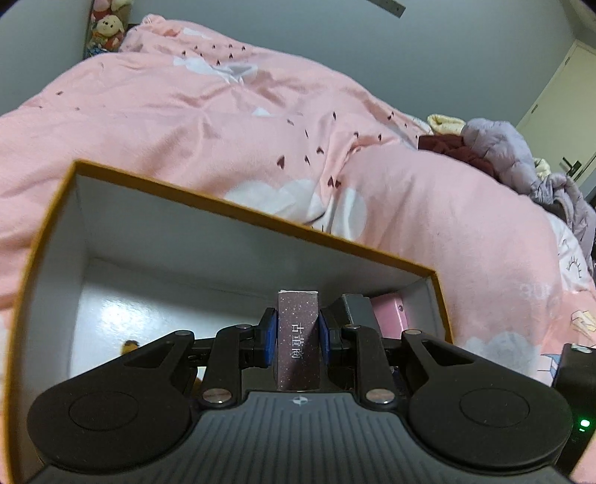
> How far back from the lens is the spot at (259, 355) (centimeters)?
9.8
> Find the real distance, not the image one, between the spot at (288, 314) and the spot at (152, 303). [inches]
5.1
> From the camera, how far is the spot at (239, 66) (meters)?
0.509
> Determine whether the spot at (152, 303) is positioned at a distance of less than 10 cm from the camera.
Nope.
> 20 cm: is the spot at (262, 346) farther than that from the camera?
Nope.
